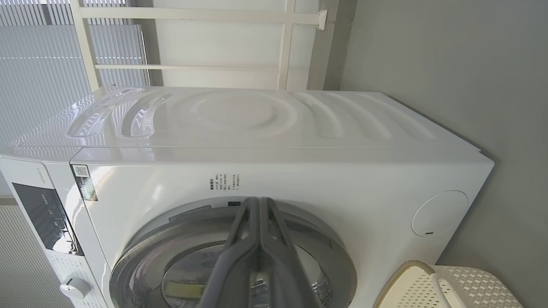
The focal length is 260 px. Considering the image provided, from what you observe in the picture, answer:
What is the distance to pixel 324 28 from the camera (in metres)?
1.07

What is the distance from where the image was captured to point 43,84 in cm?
106.9

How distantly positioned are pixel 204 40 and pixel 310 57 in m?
0.46

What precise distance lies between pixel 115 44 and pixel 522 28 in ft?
3.98

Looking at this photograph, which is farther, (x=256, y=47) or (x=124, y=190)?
(x=256, y=47)

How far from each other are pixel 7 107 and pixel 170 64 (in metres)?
0.81

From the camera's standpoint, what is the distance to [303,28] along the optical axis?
1132 millimetres

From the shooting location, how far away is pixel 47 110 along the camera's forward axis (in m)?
1.12

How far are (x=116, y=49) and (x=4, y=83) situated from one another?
1.846 feet

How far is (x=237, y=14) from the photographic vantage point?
3.312ft

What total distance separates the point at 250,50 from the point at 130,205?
92.8 centimetres

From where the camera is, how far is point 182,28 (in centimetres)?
103.5

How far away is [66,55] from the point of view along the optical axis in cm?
103.5

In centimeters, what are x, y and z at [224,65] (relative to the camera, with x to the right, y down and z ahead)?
(-21.1, -38.3, 112.8)

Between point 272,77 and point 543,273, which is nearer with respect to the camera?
point 543,273

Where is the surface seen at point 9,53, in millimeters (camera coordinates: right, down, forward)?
(-1121, -432, 994)

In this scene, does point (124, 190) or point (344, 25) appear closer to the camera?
point (124, 190)

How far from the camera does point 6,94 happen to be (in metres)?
1.06

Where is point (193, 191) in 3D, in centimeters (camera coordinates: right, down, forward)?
(-11.2, 5.2, 35.8)

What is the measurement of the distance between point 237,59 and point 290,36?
0.24 m

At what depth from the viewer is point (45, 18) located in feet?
3.16
